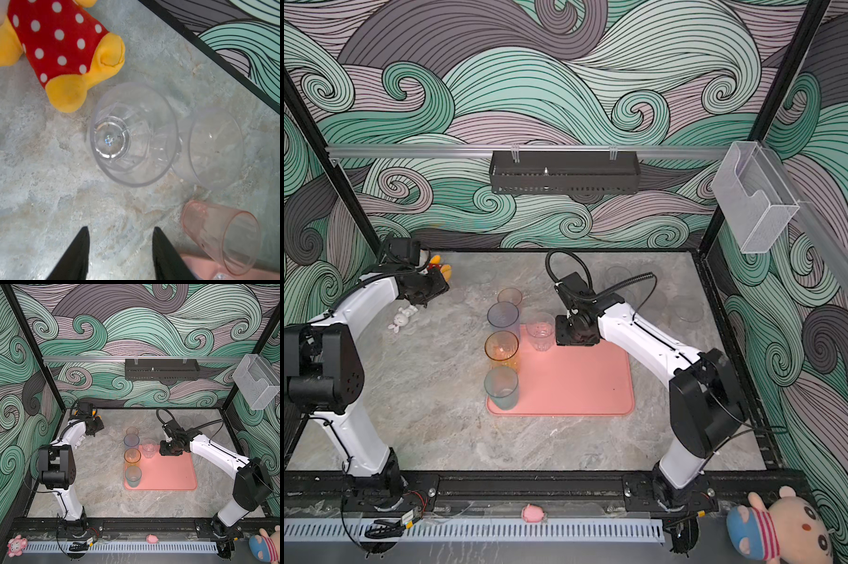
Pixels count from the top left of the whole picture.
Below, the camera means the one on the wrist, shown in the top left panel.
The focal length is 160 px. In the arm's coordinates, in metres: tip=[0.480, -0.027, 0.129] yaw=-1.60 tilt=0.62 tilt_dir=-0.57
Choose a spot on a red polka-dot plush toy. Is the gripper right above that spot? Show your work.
Red polka-dot plush toy: pixel (57, 44)
Spot straight below the gripper: (87, 190)
Offset right in the picture ~ -0.038 m
Offset up in the picture ~ 0.138 m
Picture right, in the arm's axes = (cos(yaw), sin(yaw)) = (cos(-1.60), sin(-1.60)) = (-0.029, -1.000)
Picture up, in the arm's axes = (-sin(yaw), cos(yaw)) = (1.000, -0.029)
Move = offset right * picture right + offset up * picture up = -0.038 * (-0.029, -1.000) + 0.138 * (1.000, -0.029) = (0.139, 0.034) m
Target = tip + move = (0.480, -0.027) + (0.139, 0.034) = (0.619, 0.007) m
Distance to move = sqrt(0.139**2 + 0.034**2) = 0.143 m
Lined up (within 0.02 m)? 0.143 >= 0.02, so no
